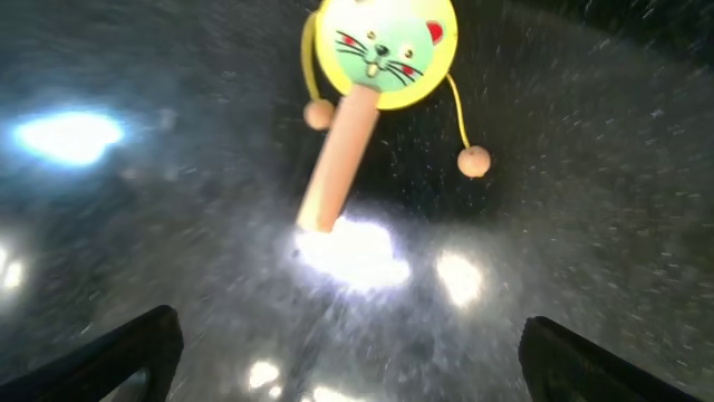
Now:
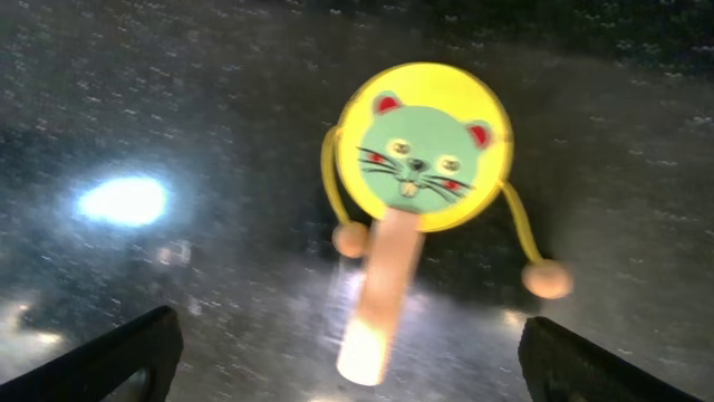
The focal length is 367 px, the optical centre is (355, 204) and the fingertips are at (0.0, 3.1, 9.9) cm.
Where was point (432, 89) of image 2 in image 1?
out of view
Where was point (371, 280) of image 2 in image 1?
[332, 145]
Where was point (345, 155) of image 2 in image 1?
[322, 37]
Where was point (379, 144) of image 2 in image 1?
[353, 29]
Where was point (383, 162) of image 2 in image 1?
[354, 45]
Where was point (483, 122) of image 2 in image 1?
[439, 20]
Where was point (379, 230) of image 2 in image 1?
[344, 103]
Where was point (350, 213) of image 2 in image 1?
[321, 91]
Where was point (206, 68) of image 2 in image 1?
out of view
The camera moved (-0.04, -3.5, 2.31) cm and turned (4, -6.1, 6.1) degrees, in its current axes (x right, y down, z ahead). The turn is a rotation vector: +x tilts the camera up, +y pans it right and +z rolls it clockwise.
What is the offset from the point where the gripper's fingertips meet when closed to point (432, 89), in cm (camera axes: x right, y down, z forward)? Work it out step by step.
In image 1: out of view, so can't triangulate
Depth by eye ≈ 10.2 cm
Right of the camera = (x - centre x) · depth / focal length = (432 - 355) · 10.2 / 367 = 2.1 cm
Down from the camera = (y - centre y) · depth / focal length = (89 - 204) · 10.2 / 367 = -3.2 cm
From the fingertips = (right, down, depth) - fingertips = (2.1, -3.2, 10.2) - (0.0, 3.1, 9.9) = (2.1, -6.3, 0.3) cm
If I closed now, would that point be between the fingertips? no
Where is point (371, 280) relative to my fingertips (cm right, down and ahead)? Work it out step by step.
In image 1: (332, 145)
Lens distortion: small
Without the rotation = (332, 145) rotated by (-4, 6.1, -6.1) degrees = (366, 172)
Shift in y = 172 - 280 = -108 px
Pixels from centre = 172 - 204 = -32 px
Depth = (focal length · move down - pixels from centre · move ahead) / shift = (367 · (-3.5) - (-32) · 2.31) / (-108) = (-1284.5 - (-73.92)) / (-108) = -1210.58 / (-108) = 11.2 cm
Right of the camera = (x - centre x) · depth / focal length = (371 - 355) · 11.2 / 367 = 0.5 cm
Down from the camera = (y - centre y) · depth / focal length = (280 - 204) · 11.2 / 367 = 2.3 cm
From the fingertips = (right, down, depth) - fingertips = (0.5, 2.3, 11.2) - (0.0, 3.1, 9.9) = (0.5, -0.8, 1.3) cm
If I closed now, would that point be between the fingertips? maybe
